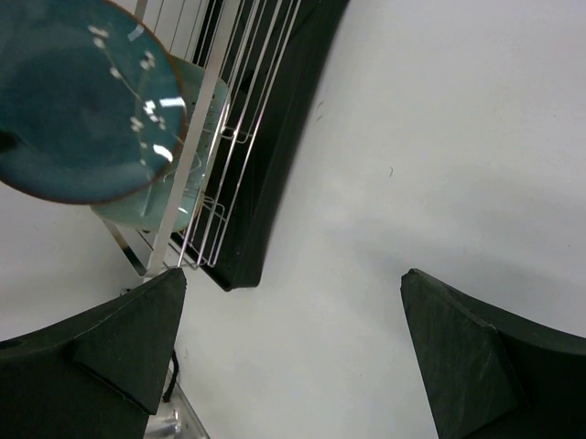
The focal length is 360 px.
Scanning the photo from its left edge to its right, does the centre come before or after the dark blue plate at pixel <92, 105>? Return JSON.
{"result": "after"}
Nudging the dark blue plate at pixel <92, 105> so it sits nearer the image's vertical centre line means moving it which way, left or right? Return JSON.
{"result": "right"}
